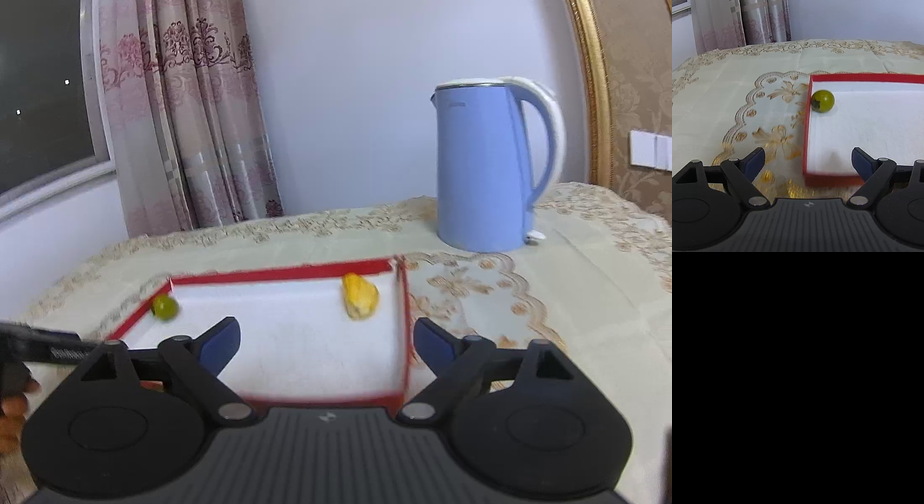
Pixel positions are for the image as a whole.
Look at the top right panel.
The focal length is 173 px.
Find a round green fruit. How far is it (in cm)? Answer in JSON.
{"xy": [823, 101], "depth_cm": 24.8}
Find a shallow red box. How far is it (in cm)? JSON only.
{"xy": [879, 76], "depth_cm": 29.2}
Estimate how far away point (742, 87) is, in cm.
34.7
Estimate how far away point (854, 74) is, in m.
0.293
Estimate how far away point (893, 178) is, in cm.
8.4
